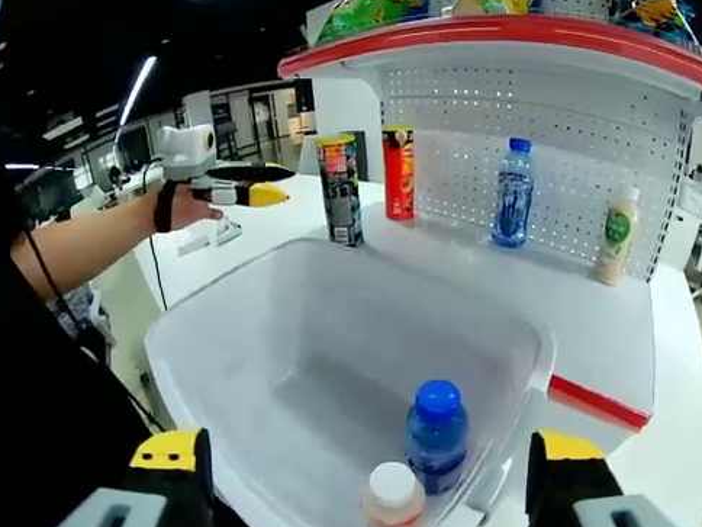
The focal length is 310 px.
Query: Can you tell how far the spot at pixel (124, 337) is from the camera? In m, please. Number only.
Result: 1.86
Query: Estimate depth: the spot at pixel (260, 134). In m, please. Number only.
Result: 6.48
Query: Depth check: which is nearer the camera, the spot at pixel (131, 129) or the spot at pixel (141, 328)?
Result: spot at pixel (141, 328)
Query: Which sits further from the lens, the spot at pixel (135, 124) or the spot at pixel (401, 516)?
Result: spot at pixel (135, 124)
Query: Could you estimate how far the spot at pixel (305, 201) is from the camera? In m, please. Number only.
Result: 1.44
